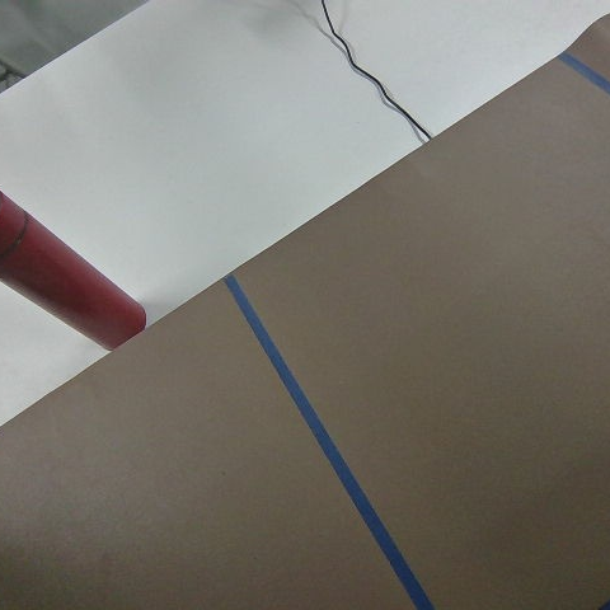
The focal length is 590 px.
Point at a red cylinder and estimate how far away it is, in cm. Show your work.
Location: (6, 242)
Opposite edges: (25, 296), (65, 245)
Size in the image = √((65 − 25)² + (296 − 245)²) = 65 px
True size ≈ 6.3 cm
Distance from the camera = focal length × true size / size in the image = 590 × 6.3 / 65 = 57.2 cm
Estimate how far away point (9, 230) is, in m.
0.535
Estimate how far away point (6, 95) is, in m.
0.977
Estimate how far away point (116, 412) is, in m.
0.520
